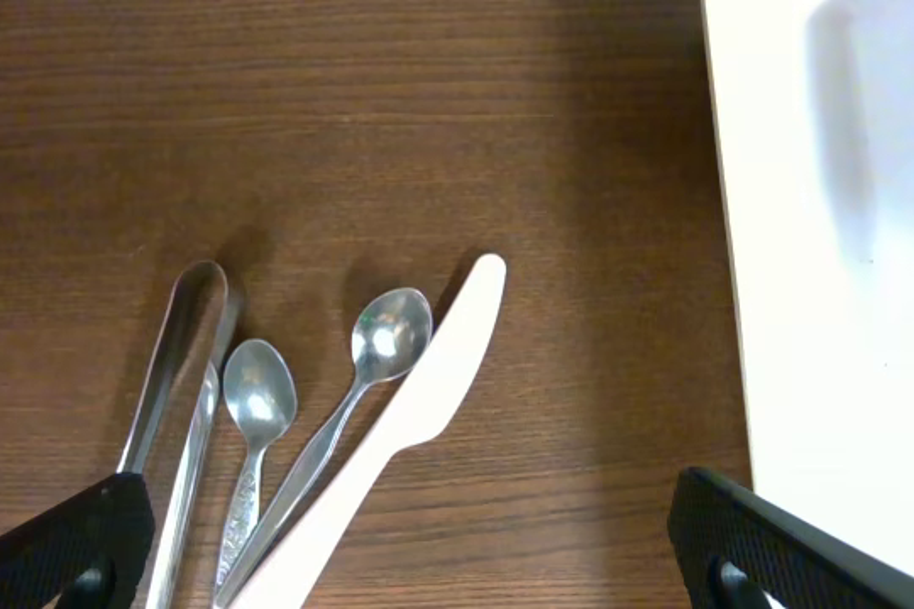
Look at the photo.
After the wrist spins the camera 180 degrees about its viewing axis, where does the spoon at [256, 386] appear, right or left? Right
If the image were mirrored left-to-right, which side would the white knife at [418, 413] be on relative to the spoon at [256, 386], right or left? Left
